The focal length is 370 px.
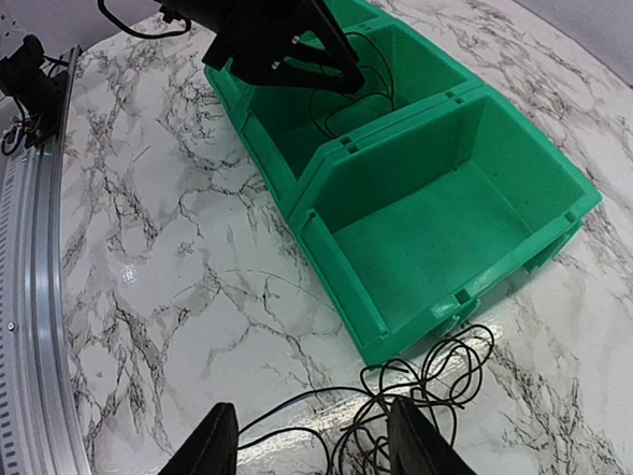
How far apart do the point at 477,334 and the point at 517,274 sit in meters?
0.058

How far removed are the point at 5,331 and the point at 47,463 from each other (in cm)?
15.7

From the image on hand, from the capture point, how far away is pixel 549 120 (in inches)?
12.59

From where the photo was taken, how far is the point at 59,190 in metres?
0.380

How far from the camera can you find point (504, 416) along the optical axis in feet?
0.682

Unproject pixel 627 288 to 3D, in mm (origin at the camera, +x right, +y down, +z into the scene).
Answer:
(255, 43, 229)

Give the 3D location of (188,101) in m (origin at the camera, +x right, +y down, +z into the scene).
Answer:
(-0.154, -0.164, 0.409)

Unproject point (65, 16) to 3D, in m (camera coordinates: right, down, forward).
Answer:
(-0.519, -0.455, 0.547)

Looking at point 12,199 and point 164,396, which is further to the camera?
point 12,199

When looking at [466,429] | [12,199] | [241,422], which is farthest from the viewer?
[12,199]

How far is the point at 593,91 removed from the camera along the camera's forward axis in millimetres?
334

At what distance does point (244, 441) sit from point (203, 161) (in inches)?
10.19

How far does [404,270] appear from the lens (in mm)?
267

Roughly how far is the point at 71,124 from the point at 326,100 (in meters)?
0.386

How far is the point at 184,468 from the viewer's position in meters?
0.061

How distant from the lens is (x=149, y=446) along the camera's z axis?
229 mm

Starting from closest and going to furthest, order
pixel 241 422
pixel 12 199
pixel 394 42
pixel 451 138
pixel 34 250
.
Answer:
pixel 241 422 → pixel 451 138 → pixel 394 42 → pixel 34 250 → pixel 12 199

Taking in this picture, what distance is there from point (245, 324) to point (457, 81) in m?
0.249

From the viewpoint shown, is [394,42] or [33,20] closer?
[394,42]

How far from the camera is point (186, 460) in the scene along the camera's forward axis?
64 mm

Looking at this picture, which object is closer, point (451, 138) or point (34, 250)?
point (451, 138)

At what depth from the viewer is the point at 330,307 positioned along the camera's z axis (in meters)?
0.265

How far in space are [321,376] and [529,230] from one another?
0.196m
